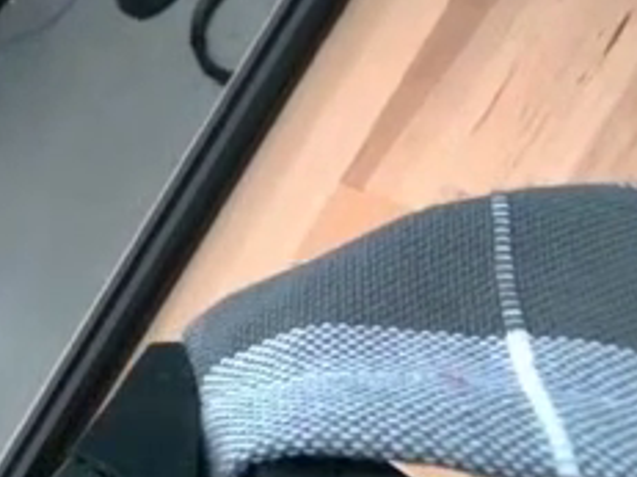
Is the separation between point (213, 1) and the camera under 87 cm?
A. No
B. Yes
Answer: A.
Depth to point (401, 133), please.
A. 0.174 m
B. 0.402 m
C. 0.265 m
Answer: B.
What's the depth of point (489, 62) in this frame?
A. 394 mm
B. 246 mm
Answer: A.
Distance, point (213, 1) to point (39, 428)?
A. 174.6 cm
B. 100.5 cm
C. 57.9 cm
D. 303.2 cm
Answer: A.
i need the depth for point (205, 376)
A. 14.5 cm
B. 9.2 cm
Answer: B.
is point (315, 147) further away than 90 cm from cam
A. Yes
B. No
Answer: B.
